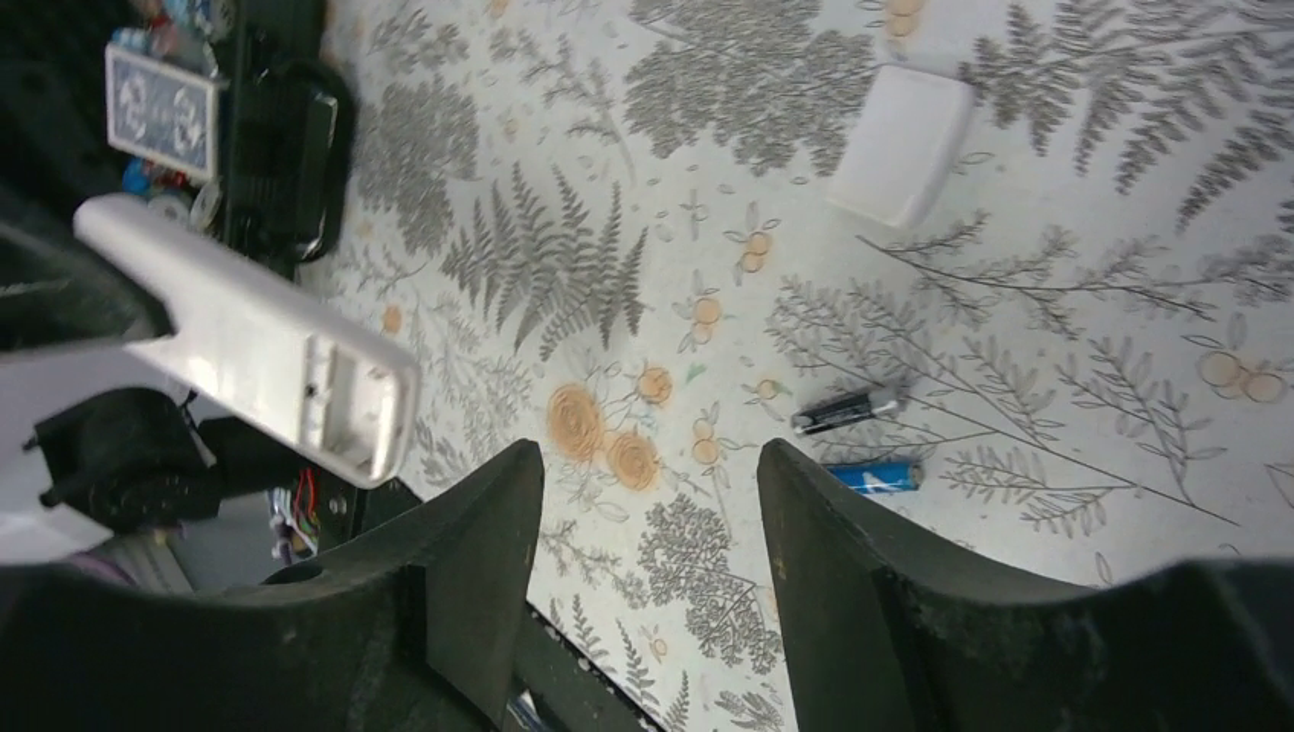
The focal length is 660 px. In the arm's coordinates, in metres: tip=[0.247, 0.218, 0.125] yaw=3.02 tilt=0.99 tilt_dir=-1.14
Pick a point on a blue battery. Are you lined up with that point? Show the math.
Blue battery: at (901, 476)
Where the gripper would land, going straight down: (849, 401)
Offset right in the picture ≈ 0.019 m
Offset up in the picture ≈ -0.025 m
Picture right, in the arm's axes = (cos(yaw), sin(yaw)) = (cos(3.02), sin(3.02)) = (-0.993, 0.121)
Picture up, in the arm's axes = (-sin(yaw), cos(yaw)) = (-0.121, -0.993)
Move = offset right × picture right + offset up × picture up = 0.019 × (-0.993, 0.121) + (-0.025) × (-0.121, -0.993) = (-0.016, 0.027) m
Target = tip + move = (0.247, 0.218) + (-0.016, 0.027) = (0.231, 0.245) m
Distance to move = √((-0.016)² + 0.027²) = 0.031 m
Lined up (within 0.02 m)? 0.031 ≥ 0.02, so no
